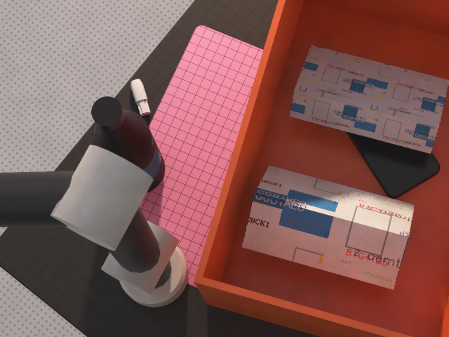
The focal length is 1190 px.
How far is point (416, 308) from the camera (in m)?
1.30
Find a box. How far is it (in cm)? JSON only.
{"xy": [329, 227], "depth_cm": 122.8}
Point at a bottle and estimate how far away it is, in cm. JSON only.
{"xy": [127, 137], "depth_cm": 118.8}
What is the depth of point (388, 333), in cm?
113.2
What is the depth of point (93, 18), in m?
2.39
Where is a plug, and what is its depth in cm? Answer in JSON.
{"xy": [140, 97], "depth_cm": 136.8}
